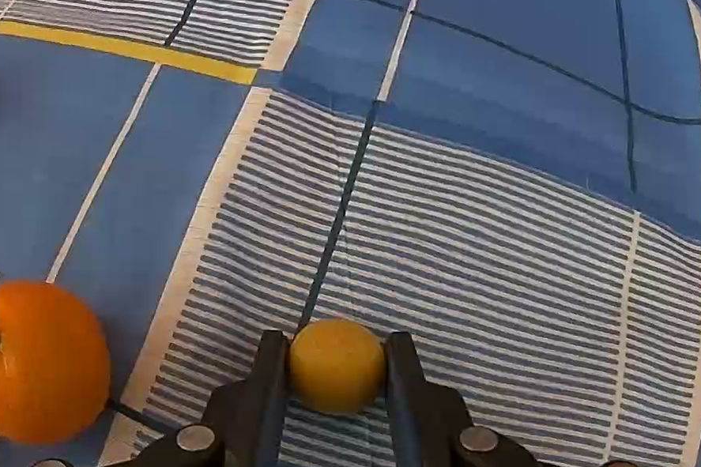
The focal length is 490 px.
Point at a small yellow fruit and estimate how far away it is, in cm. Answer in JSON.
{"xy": [338, 365], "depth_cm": 10.7}
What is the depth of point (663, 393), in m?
0.12
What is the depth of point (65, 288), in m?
0.12
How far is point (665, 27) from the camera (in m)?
0.17
